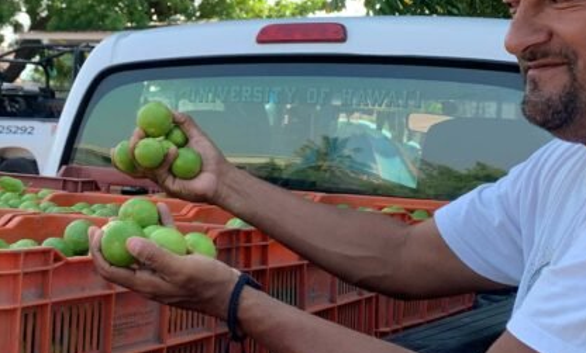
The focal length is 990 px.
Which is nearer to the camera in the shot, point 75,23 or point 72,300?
point 72,300

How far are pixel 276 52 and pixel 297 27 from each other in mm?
131

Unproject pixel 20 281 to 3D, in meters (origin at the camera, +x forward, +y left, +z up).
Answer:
(1.92, 0.53, -0.21)

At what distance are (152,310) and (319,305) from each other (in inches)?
27.1

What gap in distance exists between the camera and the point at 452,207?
262 cm

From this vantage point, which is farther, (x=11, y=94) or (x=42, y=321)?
(x=11, y=94)

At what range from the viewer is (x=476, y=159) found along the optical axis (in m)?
3.74

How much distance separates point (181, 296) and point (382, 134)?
1968 millimetres

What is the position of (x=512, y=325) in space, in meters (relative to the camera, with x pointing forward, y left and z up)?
(1.70, -0.37, -0.25)

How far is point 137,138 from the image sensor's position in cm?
285

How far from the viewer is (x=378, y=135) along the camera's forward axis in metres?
3.87

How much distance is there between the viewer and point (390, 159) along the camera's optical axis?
3920 millimetres

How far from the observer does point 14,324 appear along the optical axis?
6.25 feet

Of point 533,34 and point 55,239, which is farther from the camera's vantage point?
point 55,239

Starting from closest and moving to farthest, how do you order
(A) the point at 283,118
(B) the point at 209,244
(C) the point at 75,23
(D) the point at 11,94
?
(B) the point at 209,244 → (A) the point at 283,118 → (D) the point at 11,94 → (C) the point at 75,23

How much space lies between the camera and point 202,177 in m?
2.83

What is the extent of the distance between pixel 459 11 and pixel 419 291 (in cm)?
579

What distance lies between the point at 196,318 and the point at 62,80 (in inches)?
783

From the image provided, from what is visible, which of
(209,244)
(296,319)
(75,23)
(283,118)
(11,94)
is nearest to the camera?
(296,319)

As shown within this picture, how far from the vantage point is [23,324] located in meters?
1.96

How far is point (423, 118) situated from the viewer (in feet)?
12.4

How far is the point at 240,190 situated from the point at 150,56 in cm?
164

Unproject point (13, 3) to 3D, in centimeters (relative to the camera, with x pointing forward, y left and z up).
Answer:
(2443, 704, 436)
